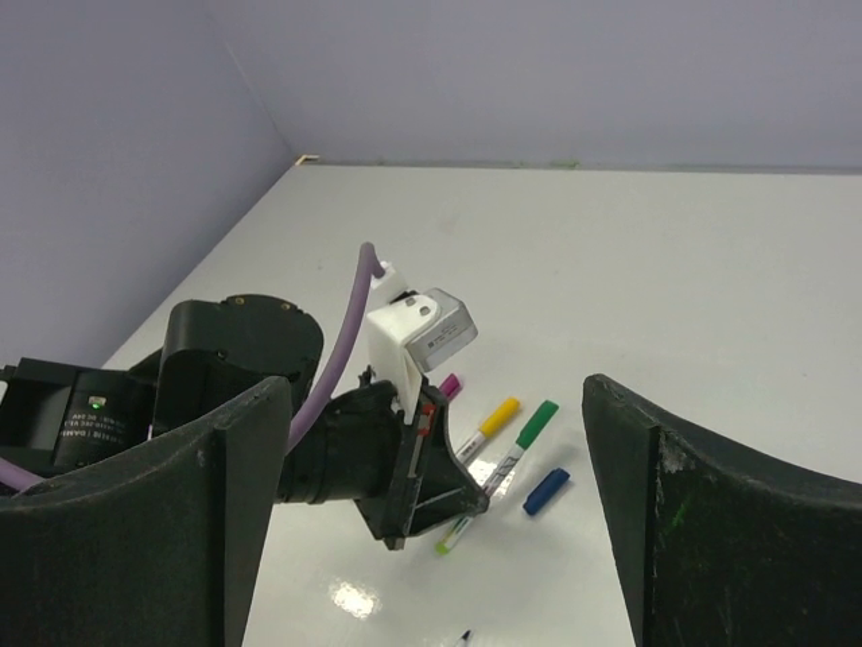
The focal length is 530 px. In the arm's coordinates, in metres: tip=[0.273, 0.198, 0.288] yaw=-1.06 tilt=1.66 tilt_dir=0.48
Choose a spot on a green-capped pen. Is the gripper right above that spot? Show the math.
Green-capped pen: at (546, 410)
Going straight down, the gripper lands at: (575, 637)
Error right in the image: about 0.010 m (measured in the arm's xy plane; from this camera angle, the point appears left of the landing spot)
Error up in the image: about 0.140 m
Image right, in the arm's axes = (cos(yaw), sin(yaw)) = (cos(-1.06), sin(-1.06)) = (0.489, -0.872)
Image up, in the arm's axes = (-sin(yaw), cos(yaw)) = (0.872, 0.489)
Move = error right * image right + error up * image up = 0.010 * (0.489, -0.872) + 0.140 * (0.872, 0.489) = (0.127, 0.060) m
New position = tip + move = (0.273, 0.198) + (0.127, 0.060) = (0.400, 0.258) m
Distance to move = sqrt(0.127^2 + 0.060^2) = 0.140 m
Lined up (within 0.02 m)? 0.140 >= 0.02, so no
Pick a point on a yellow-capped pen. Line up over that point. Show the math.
Yellow-capped pen: at (509, 407)
Going straight down, the gripper lands at: (575, 637)
Error right in the image: about -0.023 m
Error up in the image: about 0.174 m
Image right, in the arm's axes = (cos(yaw), sin(yaw)) = (cos(-1.06), sin(-1.06)) = (0.489, -0.872)
Image up, in the arm's axes = (-sin(yaw), cos(yaw)) = (0.872, 0.489)
Move = error right * image right + error up * image up = -0.023 * (0.489, -0.872) + 0.174 * (0.872, 0.489) = (0.140, 0.105) m
New position = tip + move = (0.273, 0.198) + (0.140, 0.105) = (0.413, 0.303) m
Distance to move = sqrt(0.140^2 + 0.105^2) = 0.175 m
Lined up to begin with (within 0.02 m)? 0.175 >= 0.02, so no
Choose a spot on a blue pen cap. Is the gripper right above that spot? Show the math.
Blue pen cap: at (555, 479)
Going straight down, the gripper lands at: (575, 637)
Error right in the image: about 0.005 m (measured in the arm's xy plane; from this camera angle, the point appears left of the landing spot)
Error up in the image: about 0.104 m
Image right, in the arm's axes = (cos(yaw), sin(yaw)) = (cos(-1.06), sin(-1.06)) = (0.489, -0.872)
Image up, in the arm's axes = (-sin(yaw), cos(yaw)) = (0.872, 0.489)
Move = error right * image right + error up * image up = 0.005 * (0.489, -0.872) + 0.104 * (0.872, 0.489) = (0.093, 0.046) m
New position = tip + move = (0.273, 0.198) + (0.093, 0.046) = (0.366, 0.244) m
Distance to move = sqrt(0.093^2 + 0.046^2) = 0.104 m
Lined up (within 0.02 m)? 0.104 >= 0.02, so no
